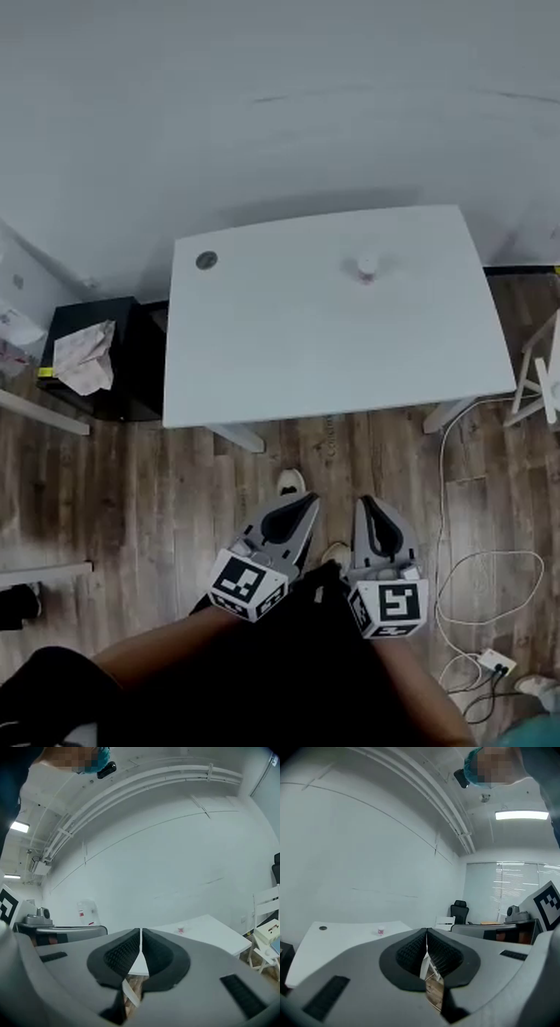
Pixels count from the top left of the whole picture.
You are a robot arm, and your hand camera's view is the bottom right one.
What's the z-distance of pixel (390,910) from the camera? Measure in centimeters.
Maybe 109.1 cm.
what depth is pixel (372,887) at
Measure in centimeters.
Its depth is about 91.3 cm.
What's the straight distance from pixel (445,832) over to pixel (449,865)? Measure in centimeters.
Best guess: 89.7 cm.
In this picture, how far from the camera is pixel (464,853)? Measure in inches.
I'd say 93.2 in.
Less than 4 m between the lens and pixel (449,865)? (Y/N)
Y
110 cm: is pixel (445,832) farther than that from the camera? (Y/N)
Y
